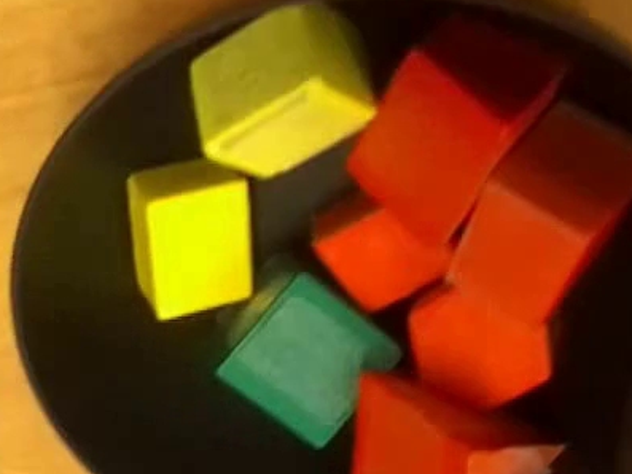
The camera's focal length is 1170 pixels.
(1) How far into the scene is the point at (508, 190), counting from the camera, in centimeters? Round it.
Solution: Approximately 27 cm.
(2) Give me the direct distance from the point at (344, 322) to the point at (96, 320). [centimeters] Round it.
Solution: 7 cm or so.
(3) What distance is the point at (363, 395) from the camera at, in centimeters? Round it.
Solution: Its depth is about 31 cm.
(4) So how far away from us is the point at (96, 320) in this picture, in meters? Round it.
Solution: I'd say 0.30 m.
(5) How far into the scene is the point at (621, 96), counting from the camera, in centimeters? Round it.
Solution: 28 cm, roughly.
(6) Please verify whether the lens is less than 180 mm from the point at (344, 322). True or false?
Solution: false
